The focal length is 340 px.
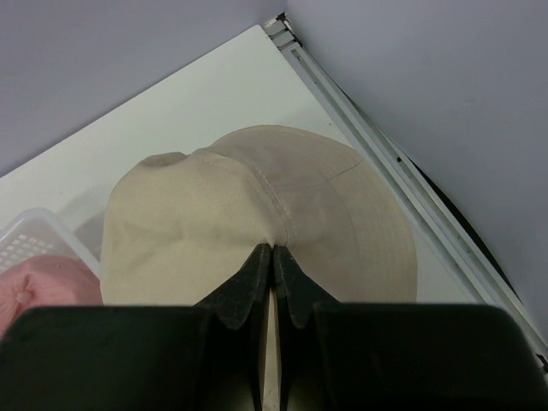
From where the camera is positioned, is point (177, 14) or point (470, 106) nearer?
point (470, 106)

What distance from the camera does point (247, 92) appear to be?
1.840 ft

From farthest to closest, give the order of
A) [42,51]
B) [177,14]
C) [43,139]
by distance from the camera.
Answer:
[43,139], [177,14], [42,51]

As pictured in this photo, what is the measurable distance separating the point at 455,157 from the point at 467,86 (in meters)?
0.11

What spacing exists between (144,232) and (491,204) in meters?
0.41

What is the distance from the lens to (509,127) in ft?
1.04

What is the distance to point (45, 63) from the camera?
1.514 feet

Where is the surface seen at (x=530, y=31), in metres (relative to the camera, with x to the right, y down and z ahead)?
(0.193, -0.129, 0.249)

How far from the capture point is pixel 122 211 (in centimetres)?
18.5

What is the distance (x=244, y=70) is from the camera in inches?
22.56

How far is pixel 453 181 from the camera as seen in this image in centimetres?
45.3

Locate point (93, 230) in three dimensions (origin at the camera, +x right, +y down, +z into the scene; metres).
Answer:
(-0.281, 0.042, 0.528)

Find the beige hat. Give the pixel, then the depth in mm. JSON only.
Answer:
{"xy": [205, 214], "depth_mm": 162}

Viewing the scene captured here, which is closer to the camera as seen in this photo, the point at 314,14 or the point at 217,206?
the point at 217,206

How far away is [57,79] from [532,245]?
0.66 metres

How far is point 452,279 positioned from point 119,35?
22.65 inches

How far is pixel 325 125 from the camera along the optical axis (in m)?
0.53

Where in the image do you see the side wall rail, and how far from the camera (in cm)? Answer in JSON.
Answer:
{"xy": [402, 163], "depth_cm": 52.2}

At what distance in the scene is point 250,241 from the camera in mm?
151
